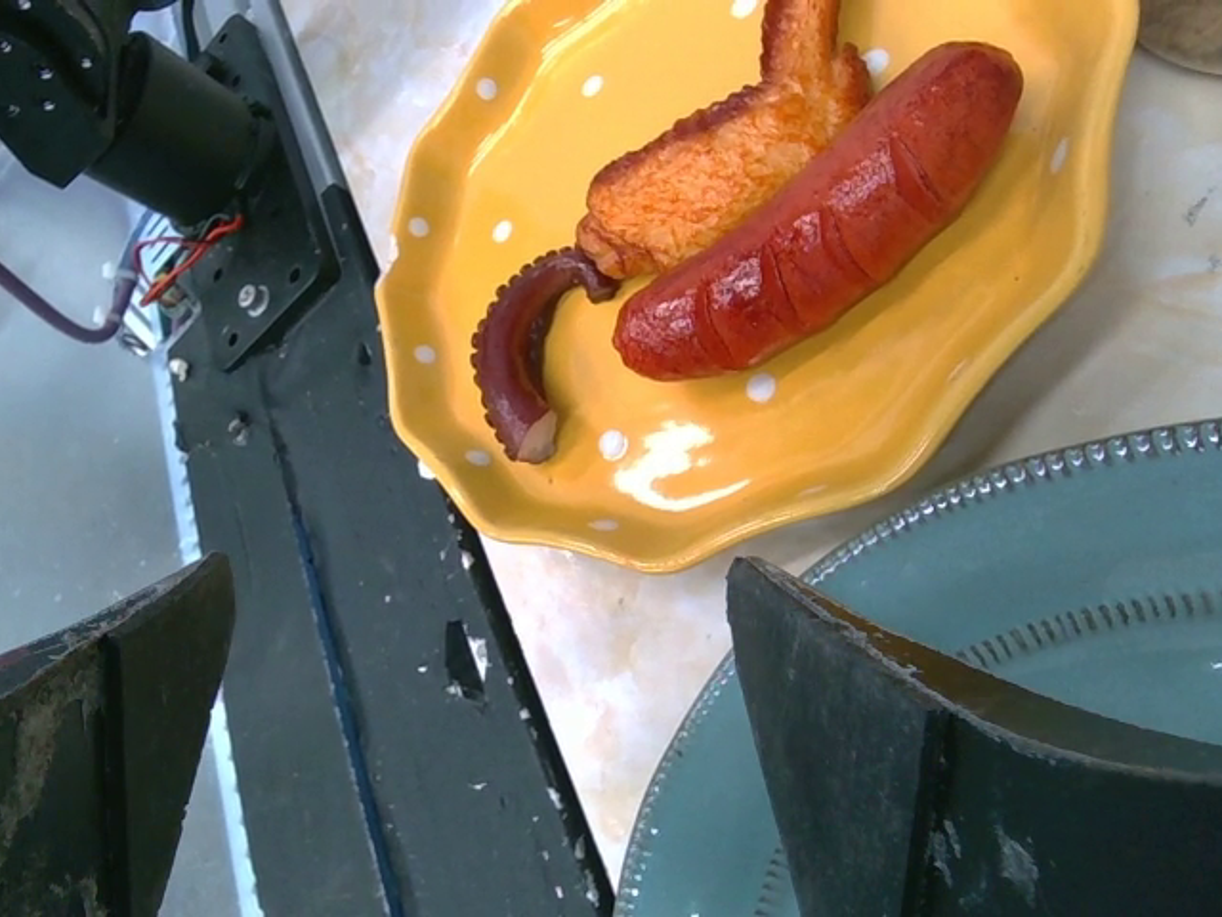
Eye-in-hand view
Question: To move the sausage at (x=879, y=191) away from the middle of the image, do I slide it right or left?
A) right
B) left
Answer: A

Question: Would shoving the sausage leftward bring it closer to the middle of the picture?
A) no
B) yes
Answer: B

